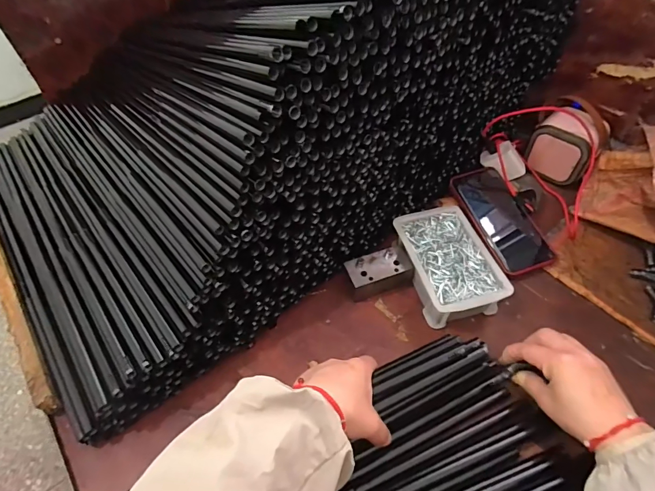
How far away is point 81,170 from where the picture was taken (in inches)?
22.09

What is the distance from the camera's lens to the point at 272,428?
0.908 feet

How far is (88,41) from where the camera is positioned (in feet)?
2.134

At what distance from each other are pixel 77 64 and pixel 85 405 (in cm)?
57.4

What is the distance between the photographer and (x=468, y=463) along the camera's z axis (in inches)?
15.19

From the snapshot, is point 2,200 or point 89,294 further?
point 2,200

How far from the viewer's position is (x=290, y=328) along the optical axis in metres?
0.479

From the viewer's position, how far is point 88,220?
0.499 meters

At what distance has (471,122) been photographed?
21.10 inches

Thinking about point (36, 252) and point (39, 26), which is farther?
point (39, 26)

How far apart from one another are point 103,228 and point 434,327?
1.398 ft

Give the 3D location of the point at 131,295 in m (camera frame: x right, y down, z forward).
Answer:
(-0.217, 0.056, 0.431)

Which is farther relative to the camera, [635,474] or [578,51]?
[578,51]

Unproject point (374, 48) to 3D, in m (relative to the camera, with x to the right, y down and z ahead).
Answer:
(0.045, -0.189, 0.373)

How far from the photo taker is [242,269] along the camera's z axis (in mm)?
406

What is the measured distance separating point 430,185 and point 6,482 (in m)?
1.314

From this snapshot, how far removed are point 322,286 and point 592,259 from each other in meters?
0.364

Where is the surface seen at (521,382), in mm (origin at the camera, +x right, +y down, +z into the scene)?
(205, 145, 411)

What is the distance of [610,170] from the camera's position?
559 mm

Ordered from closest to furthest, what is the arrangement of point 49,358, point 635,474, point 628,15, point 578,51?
point 635,474 < point 49,358 < point 628,15 < point 578,51

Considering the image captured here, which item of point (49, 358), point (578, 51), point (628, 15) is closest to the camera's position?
point (49, 358)

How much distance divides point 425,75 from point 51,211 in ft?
1.700

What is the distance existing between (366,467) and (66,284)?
389 mm
